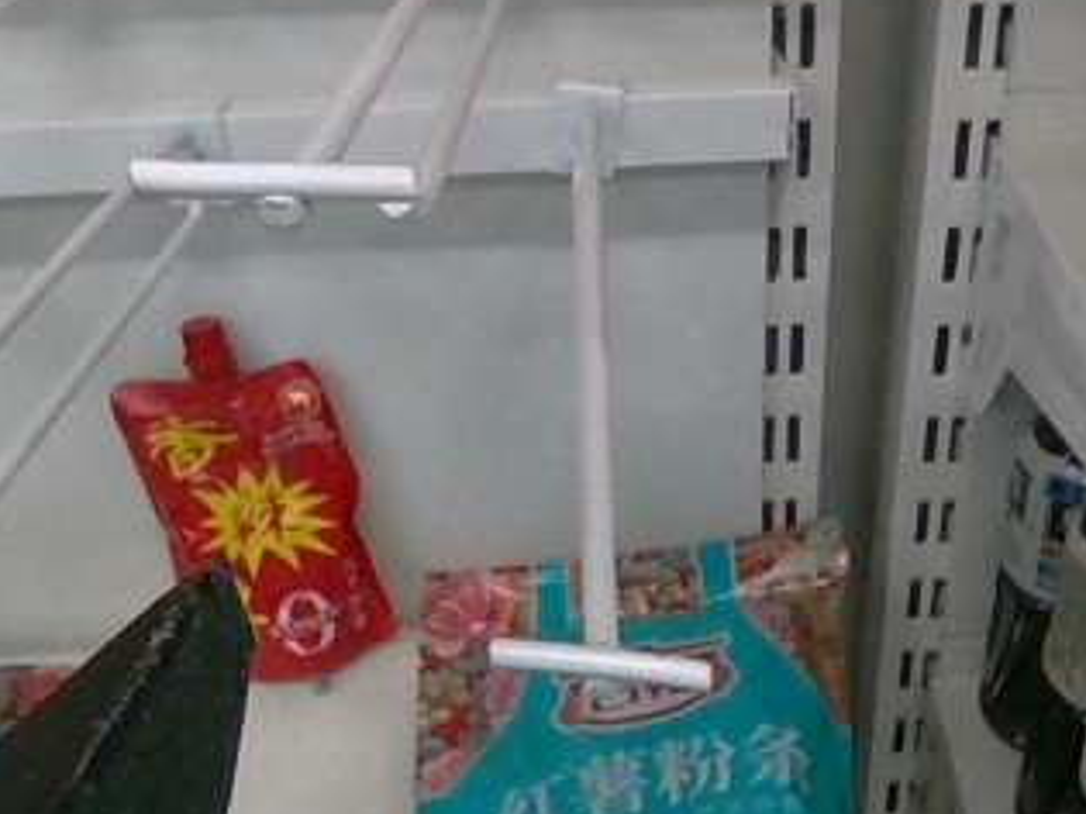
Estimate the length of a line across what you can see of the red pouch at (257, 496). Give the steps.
Physical size: about 8.9 cm
Endpoints: (167, 532), (354, 459)
Size in the image = sqrt((354 - 167)^2 + (532 - 459)^2) = 201 px
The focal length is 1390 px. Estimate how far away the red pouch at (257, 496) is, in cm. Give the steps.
Depth = focal length * physical size / size in the image = 1390 * 8.9 / 201 = 61.5 cm
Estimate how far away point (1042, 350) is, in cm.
50.5
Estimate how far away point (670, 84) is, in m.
0.534
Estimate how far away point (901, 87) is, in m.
0.587
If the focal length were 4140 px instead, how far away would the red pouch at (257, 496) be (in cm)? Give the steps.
Depth = focal length * physical size / size in the image = 4140 * 8.9 / 201 = 183.3 cm
